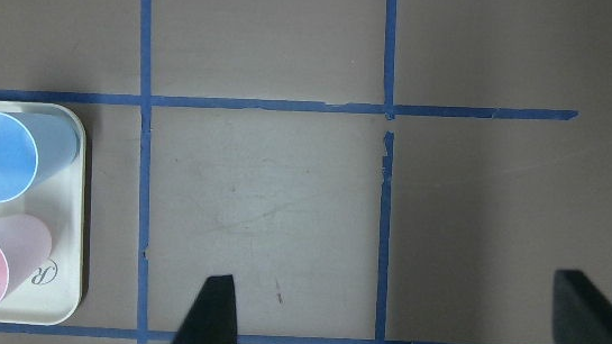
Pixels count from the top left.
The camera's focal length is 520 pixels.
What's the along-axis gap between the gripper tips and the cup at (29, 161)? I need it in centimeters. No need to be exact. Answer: 31 cm
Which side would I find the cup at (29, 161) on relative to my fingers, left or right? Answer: left
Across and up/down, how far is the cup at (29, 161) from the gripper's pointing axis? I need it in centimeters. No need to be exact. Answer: left by 31 cm / down by 4 cm
